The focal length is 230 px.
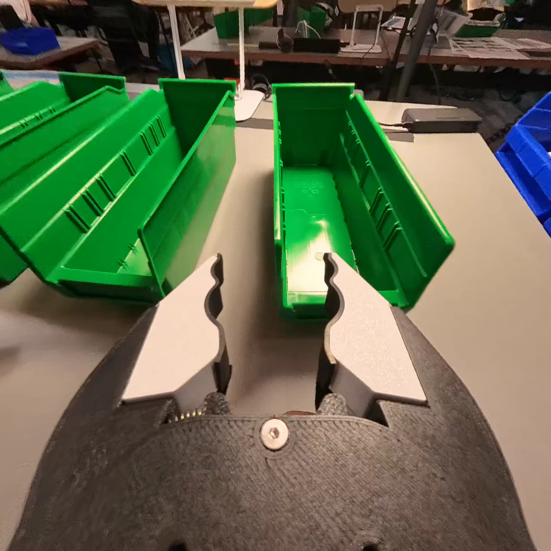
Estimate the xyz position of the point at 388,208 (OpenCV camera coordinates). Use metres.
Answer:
(0.096, -0.057, 0.196)

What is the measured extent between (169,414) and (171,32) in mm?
5186

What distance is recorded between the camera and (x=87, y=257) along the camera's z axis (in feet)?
0.686

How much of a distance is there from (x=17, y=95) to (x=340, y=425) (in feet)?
1.558

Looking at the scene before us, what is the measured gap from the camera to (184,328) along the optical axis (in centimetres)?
8.1

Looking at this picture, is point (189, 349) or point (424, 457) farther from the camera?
point (189, 349)

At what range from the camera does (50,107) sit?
315 mm

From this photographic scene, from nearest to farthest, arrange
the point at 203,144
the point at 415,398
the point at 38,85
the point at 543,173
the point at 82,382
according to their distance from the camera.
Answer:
the point at 415,398 < the point at 82,382 < the point at 203,144 < the point at 38,85 < the point at 543,173

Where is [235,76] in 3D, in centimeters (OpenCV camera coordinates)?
(-26.4, -131.2, 152.6)

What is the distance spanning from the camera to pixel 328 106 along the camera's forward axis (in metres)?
0.310

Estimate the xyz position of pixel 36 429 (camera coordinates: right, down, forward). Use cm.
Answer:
(-17.3, 11.1, 16.7)

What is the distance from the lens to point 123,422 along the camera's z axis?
0.055 metres

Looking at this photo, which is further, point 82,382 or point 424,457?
point 82,382

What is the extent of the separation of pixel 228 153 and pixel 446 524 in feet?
1.200

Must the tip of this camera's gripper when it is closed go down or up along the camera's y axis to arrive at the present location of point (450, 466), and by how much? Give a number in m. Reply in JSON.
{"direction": "down", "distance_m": 0.056}

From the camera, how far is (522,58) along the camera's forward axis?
115.0 cm

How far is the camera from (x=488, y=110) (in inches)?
86.07

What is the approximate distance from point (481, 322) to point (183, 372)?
0.264 m

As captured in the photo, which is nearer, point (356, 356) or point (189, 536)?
point (189, 536)

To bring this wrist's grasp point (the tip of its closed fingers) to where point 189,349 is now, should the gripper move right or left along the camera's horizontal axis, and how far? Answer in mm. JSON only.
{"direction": "left", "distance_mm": 26}

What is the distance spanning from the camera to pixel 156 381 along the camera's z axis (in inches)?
2.53

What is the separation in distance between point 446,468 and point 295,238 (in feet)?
0.800

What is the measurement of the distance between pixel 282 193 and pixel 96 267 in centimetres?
18.8

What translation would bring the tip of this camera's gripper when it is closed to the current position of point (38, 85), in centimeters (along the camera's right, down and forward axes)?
(-30.7, -23.1, 14.7)

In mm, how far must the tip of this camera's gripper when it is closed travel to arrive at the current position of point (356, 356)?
94

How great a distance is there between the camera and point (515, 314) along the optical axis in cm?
21.9

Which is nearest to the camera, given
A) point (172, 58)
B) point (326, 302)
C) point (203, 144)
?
point (326, 302)
